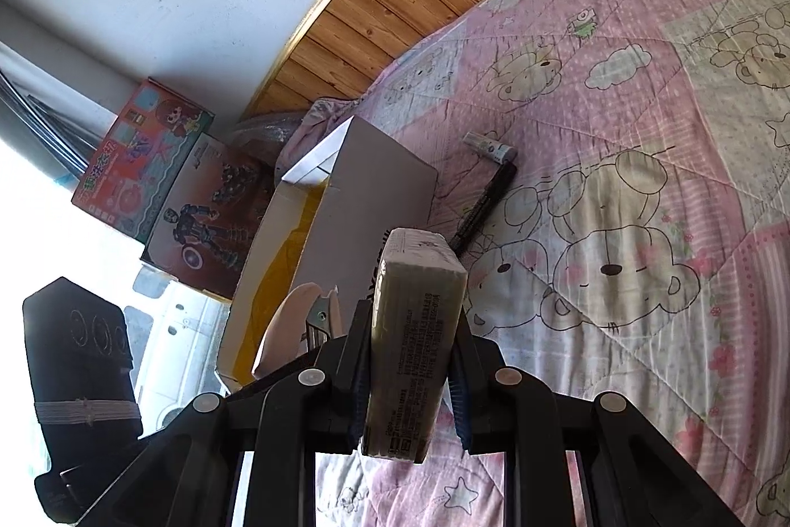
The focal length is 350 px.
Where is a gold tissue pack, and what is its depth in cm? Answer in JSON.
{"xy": [414, 323], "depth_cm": 9.4}
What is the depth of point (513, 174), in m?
0.303
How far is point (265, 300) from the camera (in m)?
0.454
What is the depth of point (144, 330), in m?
3.406
